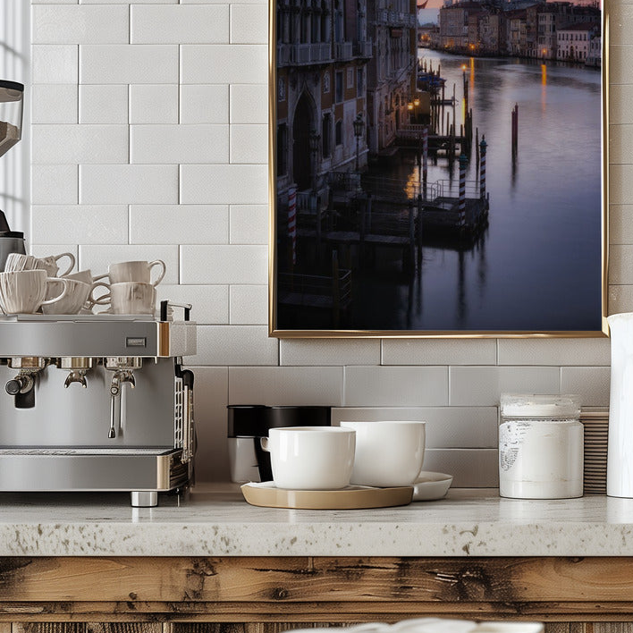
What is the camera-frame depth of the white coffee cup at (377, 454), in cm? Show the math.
Edges: (340, 425), (424, 425)
Real size parallel to the image plane ≈ 11.8 cm
Size in the image = 424 - 340 = 84 px
Focal length ≈ 2460 px
Distance from the camera = focal length × real size / size in the image = 2460 × 11.8 / 84 = 345.6 cm
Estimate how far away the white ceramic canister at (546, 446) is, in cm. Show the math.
Edges: (540, 394), (540, 498)
Real size parallel to the image plane ≈ 14.5 cm
Size in the image = 498 - 394 = 104 px
Distance from the camera = focal length × real size / size in the image = 2460 × 14.5 / 104 = 343.0 cm
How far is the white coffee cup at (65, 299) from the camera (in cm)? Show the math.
Edges: (39, 309), (90, 284)
Real size parallel to the image plane ≈ 7.9 cm
Size in the image = √((90 - 39)² + (309 - 284)²) = 57 px
Distance from the camera = focal length × real size / size in the image = 2460 × 7.9 / 57 = 340.9 cm
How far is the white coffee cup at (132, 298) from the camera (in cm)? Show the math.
Edges: (110, 298), (155, 298)
Real size parallel to the image plane ≈ 6.3 cm
Size in the image = 155 - 110 = 45 px
Distance from the camera = focal length × real size / size in the image = 2460 × 6.3 / 45 = 344.4 cm
